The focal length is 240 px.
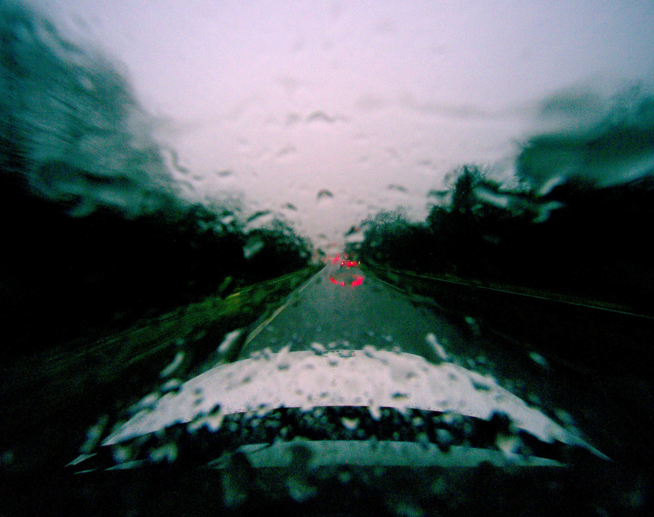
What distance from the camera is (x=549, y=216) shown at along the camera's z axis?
16713 mm

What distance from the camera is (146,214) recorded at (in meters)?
13.8

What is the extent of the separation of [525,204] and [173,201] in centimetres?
2375

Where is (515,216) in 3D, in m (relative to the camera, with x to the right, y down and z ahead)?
(14.31, -3.06, 19.00)

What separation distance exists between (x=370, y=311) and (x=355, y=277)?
72.7 ft

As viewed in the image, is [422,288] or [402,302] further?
[422,288]

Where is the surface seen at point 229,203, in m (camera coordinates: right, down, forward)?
(-8.29, -4.34, 19.94)

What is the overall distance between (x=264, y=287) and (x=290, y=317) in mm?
7695

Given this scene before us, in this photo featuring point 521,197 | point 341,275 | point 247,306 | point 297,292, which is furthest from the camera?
point 341,275

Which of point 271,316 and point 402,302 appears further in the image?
point 402,302

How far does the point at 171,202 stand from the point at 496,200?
20661mm

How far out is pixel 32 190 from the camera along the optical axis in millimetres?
6786

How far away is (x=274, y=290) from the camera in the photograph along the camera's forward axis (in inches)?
479

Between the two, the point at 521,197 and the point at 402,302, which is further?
the point at 521,197

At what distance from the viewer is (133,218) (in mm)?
12507

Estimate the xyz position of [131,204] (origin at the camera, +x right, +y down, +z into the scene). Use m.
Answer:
(-10.52, -2.73, 12.89)

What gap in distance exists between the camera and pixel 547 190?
3013 cm

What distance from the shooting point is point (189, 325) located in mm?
5982

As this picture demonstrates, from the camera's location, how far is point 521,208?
635 inches

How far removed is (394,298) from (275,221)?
31.0 metres

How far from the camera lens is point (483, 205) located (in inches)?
714

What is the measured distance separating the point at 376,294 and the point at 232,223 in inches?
635

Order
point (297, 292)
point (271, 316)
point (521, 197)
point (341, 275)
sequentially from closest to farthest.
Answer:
point (271, 316), point (297, 292), point (521, 197), point (341, 275)
